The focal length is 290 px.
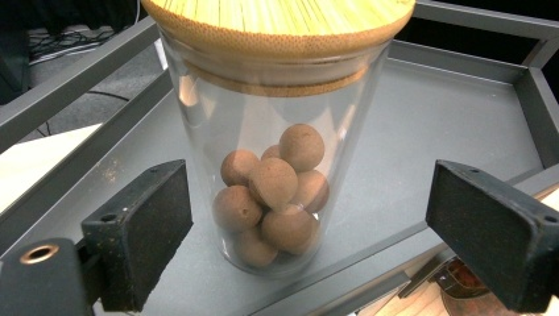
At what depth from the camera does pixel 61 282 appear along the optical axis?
1.98 inches

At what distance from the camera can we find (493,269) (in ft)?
0.238

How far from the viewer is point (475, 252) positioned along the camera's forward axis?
79 mm

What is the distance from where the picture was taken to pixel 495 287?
0.237ft

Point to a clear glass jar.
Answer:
[274, 171]

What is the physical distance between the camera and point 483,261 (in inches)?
2.99

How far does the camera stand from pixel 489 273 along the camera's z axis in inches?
2.90

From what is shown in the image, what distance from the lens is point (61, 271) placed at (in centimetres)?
5.2
